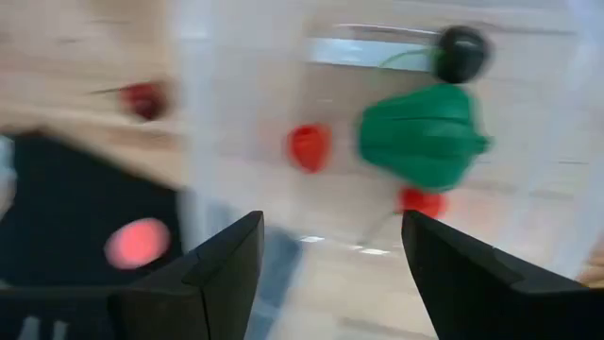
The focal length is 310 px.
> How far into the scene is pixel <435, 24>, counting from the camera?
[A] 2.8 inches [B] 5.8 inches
[B] 5.8 inches
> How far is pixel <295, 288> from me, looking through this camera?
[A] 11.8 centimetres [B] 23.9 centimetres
[B] 23.9 centimetres
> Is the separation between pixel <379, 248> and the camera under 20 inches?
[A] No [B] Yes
[B] Yes
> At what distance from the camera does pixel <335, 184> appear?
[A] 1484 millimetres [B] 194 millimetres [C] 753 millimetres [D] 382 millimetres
[B] 194 millimetres
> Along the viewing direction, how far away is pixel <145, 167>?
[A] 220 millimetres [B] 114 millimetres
[A] 220 millimetres
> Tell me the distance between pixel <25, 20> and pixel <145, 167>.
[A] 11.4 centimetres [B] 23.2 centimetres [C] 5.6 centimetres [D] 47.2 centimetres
[A] 11.4 centimetres
